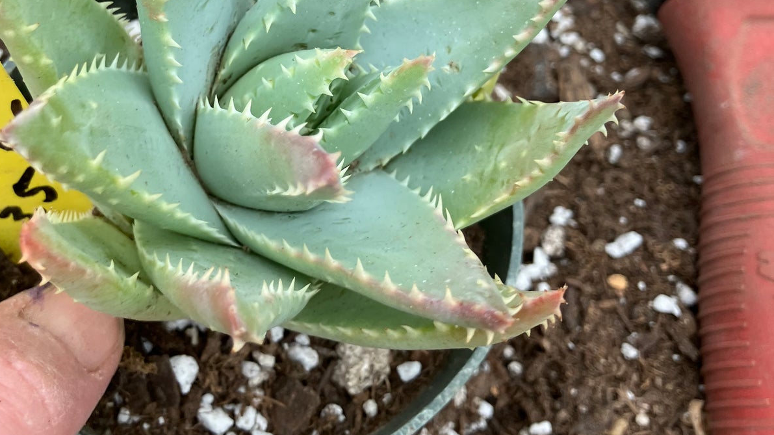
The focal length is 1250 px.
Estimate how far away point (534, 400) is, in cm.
23.6
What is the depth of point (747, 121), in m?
0.239
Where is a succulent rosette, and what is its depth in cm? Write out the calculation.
Pixel: (291, 96)
Edges: (15, 61), (602, 127)
Size in the image = √((602 - 15)² + (127 - 61)²) = 591 px
Actual size ≈ 8.0 cm
Distance from the camera = focal length · actual size / size in the image = 1250 · 8.0 / 591 = 16.9 cm
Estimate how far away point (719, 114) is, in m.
0.244
